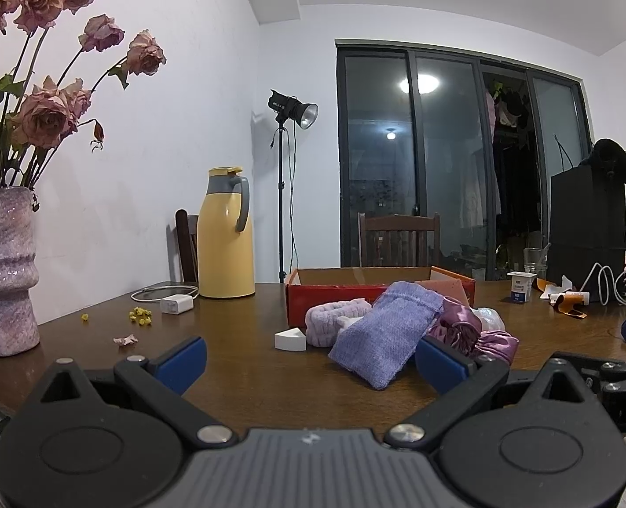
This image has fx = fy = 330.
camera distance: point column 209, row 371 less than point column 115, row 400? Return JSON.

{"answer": false}

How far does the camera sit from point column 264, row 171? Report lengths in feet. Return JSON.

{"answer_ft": 7.3}

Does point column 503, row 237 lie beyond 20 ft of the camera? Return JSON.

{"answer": false}

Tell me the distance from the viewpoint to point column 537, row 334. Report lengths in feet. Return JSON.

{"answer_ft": 1.4}

